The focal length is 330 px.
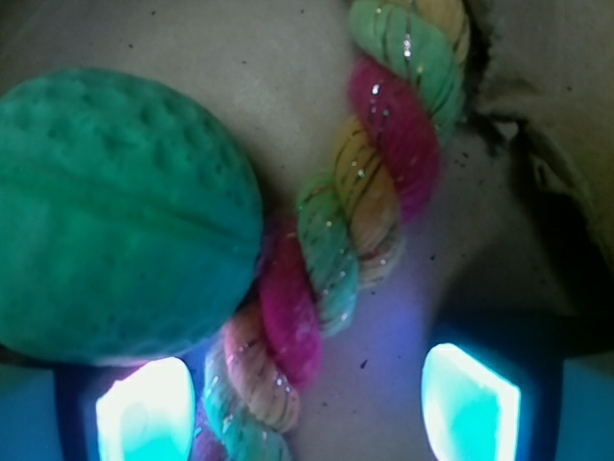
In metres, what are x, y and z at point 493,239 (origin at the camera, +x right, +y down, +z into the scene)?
(0.036, 0.002, 0.063)

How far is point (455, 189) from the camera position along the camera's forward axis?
62 millimetres

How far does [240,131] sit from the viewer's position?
0.059 m

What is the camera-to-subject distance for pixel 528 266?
0.063 meters

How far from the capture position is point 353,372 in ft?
0.214

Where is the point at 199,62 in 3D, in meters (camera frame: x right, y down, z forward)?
(-0.019, -0.031, 0.057)

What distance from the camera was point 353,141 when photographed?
0.054 m

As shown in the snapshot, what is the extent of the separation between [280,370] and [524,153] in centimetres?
6.1

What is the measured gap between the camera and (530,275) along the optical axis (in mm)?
63

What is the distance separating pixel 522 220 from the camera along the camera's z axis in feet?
0.204

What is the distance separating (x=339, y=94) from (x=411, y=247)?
0.103 ft

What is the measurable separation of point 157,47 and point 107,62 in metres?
0.010

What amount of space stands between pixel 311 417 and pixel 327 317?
27 mm

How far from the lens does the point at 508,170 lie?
0.061 meters

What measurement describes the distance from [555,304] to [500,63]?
48 millimetres

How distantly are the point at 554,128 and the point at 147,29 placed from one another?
0.075m

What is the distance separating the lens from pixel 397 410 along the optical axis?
0.215 ft

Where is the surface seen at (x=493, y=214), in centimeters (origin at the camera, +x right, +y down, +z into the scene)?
(3.6, -0.3, 6.2)
